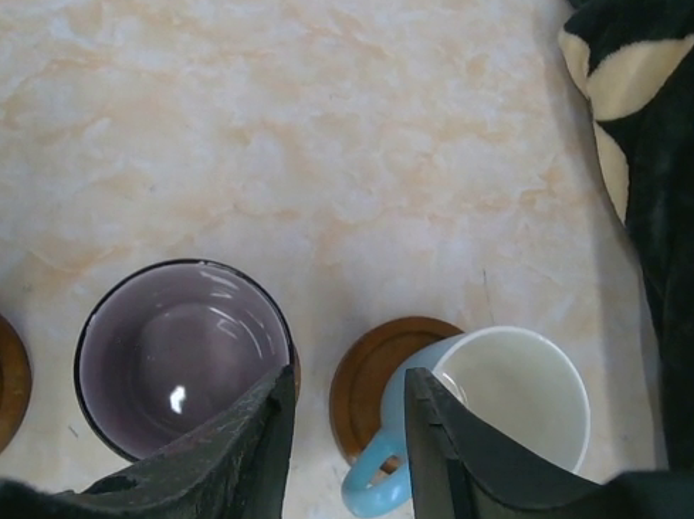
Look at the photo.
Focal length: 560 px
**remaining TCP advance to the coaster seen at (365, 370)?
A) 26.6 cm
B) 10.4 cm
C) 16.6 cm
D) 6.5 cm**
B)

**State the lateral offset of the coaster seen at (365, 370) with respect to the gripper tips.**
right by 0.5 cm

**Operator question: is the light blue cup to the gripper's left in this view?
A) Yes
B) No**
B)

